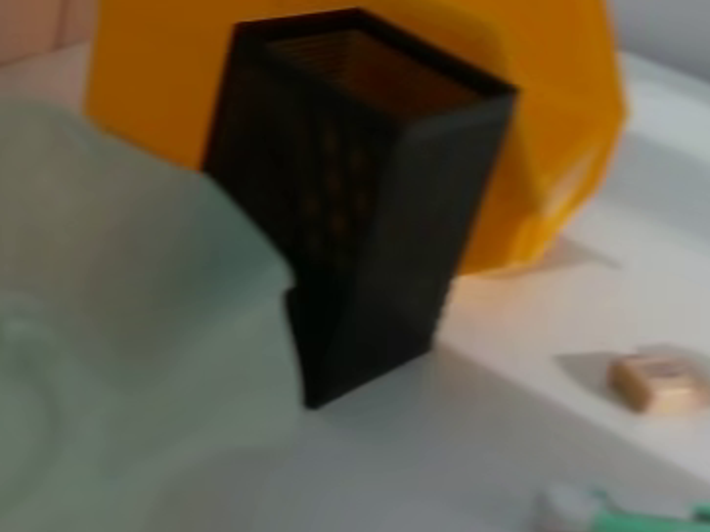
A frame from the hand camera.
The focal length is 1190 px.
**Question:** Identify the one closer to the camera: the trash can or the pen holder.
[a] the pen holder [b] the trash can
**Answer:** [a]

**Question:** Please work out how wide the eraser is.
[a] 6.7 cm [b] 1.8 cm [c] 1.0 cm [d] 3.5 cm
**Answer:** [d]

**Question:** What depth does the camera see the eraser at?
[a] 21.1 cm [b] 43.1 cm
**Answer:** [b]

